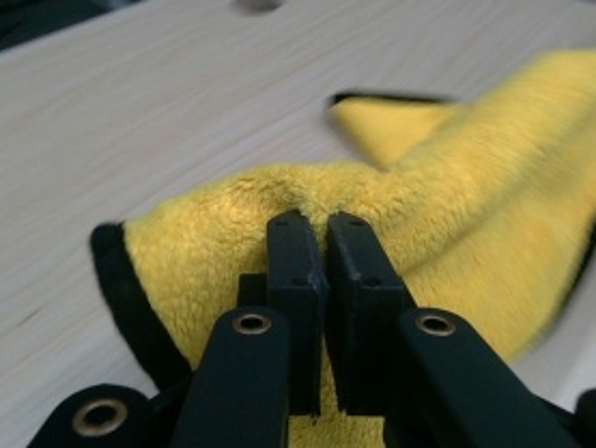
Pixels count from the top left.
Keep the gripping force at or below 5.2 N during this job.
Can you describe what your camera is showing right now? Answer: My dark gripper jaws are over a fluffy yellow cloth with black edging, which lies crumpled on a pale wood-grain surface.
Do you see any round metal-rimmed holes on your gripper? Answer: Yes, there are brass-coloured rings around holes on my gripper.
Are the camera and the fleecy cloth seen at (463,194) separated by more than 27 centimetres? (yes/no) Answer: No.
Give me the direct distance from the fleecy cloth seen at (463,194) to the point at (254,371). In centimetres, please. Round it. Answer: 11 centimetres.
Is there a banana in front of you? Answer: No, I don't see one.
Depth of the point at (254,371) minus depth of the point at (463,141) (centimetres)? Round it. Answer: -11 centimetres.
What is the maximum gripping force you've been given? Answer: The maximum gripping force is 5.2 N.
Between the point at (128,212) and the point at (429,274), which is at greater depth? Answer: The point at (128,212).
